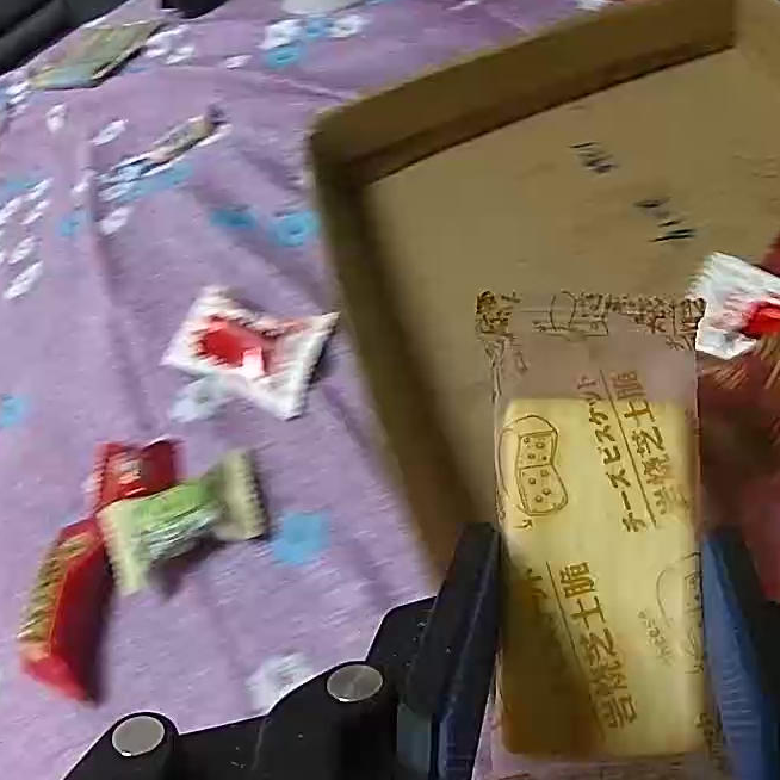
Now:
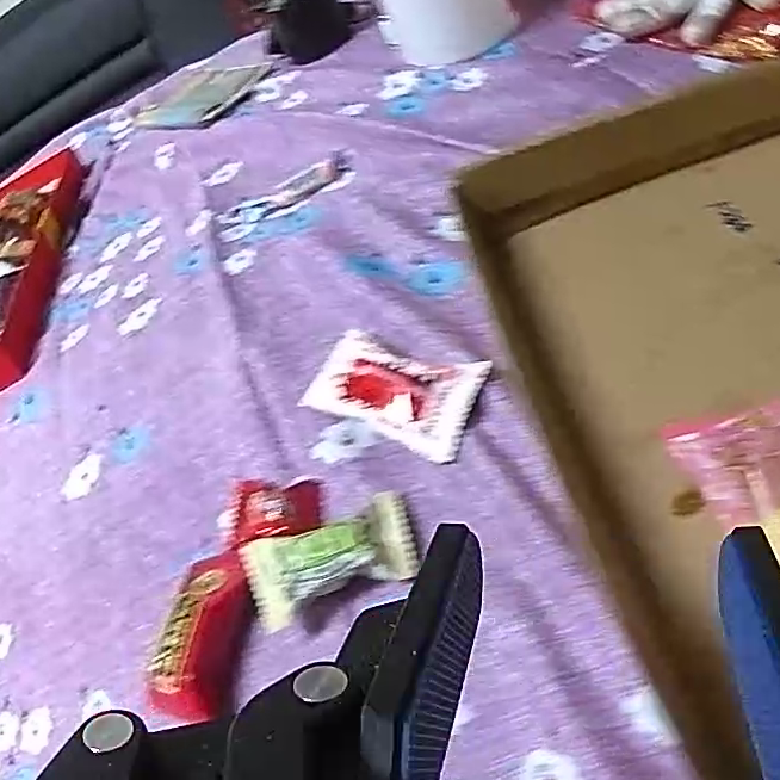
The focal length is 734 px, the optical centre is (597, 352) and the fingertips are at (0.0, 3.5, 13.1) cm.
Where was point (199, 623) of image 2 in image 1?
[64, 588]
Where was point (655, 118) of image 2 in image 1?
[523, 58]
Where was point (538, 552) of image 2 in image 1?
[377, 509]
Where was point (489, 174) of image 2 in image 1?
[344, 121]
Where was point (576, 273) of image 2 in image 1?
[427, 219]
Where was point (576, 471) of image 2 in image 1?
[414, 424]
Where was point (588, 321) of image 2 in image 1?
[438, 268]
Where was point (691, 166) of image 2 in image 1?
[564, 104]
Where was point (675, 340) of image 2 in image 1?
[524, 286]
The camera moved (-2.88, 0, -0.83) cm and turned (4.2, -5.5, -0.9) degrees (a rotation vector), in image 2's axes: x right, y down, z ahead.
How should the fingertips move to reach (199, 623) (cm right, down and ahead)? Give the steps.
Same point in image 1: (64, 588)
Lens distortion: too large to triangulate
Depth ≈ 20.7 cm
Right of the camera ≈ -13.3 cm
Down from the camera ≈ 9.1 cm
From the fingertips = (right, down, depth) − fingertips = (-13.3, 9.1, 20.7) − (0.0, 3.5, 13.1) = (-13.3, 5.6, 7.6) cm
Between the fingers? no
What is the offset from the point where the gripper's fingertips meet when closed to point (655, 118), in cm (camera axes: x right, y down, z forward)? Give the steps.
Same point in image 1: (523, 58)
Lens distortion: too large to triangulate
Depth ≈ 30.9 cm
Right of the camera ≈ 2.5 cm
Down from the camera ≈ -10.2 cm
From the fingertips = (right, down, depth) − fingertips = (2.5, -10.2, 30.9) − (0.0, 3.5, 13.1) = (2.5, -13.7, 17.8) cm
Between the fingers? no
